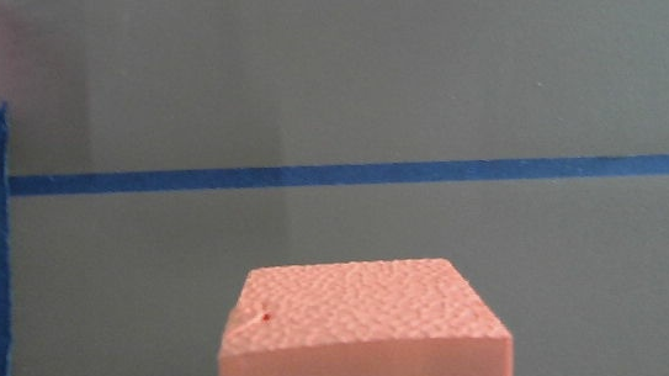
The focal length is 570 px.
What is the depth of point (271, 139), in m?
0.284
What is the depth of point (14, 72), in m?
0.286
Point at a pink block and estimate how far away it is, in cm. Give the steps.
Pixel: (359, 343)
Edges: (222, 341), (511, 341)
Size in the image = 511 − 222 = 289 px
Physical size ≈ 5.8 cm
Distance = focal length × physical size ÷ size in the image = 570 × 5.8 ÷ 289 = 11.4 cm
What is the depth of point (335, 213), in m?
0.281
